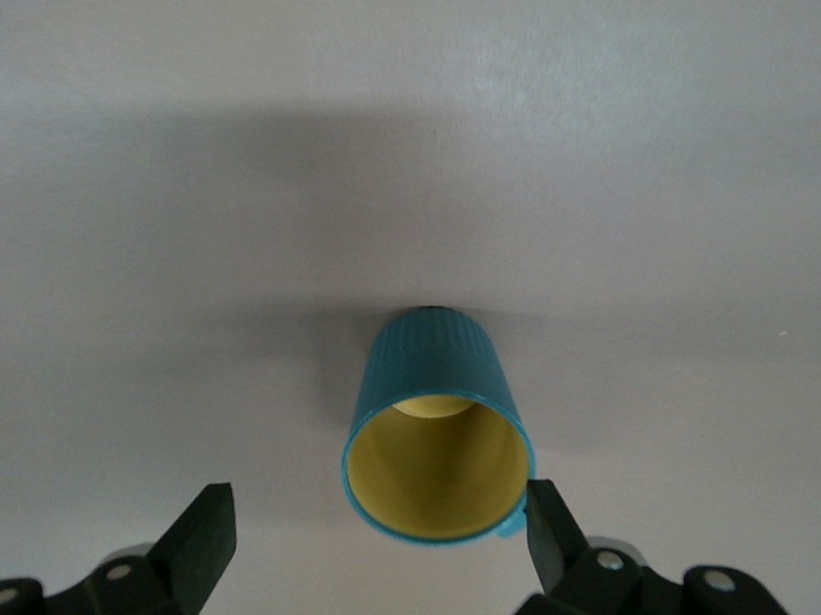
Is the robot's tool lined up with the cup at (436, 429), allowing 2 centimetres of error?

no

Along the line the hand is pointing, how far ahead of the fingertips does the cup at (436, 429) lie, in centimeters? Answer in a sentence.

Moving straight along its axis, the tool tip reaches the level of the cup at (436, 429) after 12.5 centimetres.

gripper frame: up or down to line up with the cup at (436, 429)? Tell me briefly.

Shift down.

